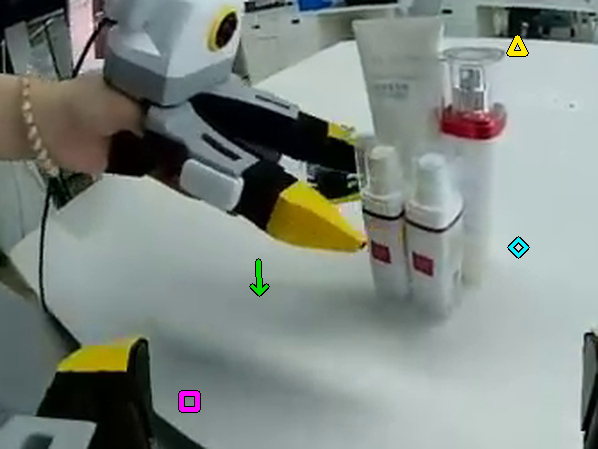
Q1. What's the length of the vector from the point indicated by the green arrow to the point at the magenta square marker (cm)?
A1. 11.0 cm

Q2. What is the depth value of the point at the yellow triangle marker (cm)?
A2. 81.4 cm

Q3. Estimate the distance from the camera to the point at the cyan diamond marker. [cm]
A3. 27.8 cm

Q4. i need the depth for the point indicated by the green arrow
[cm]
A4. 31.4 cm

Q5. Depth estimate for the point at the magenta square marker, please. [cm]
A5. 24.0 cm

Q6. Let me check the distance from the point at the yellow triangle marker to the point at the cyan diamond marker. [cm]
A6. 83.6 cm

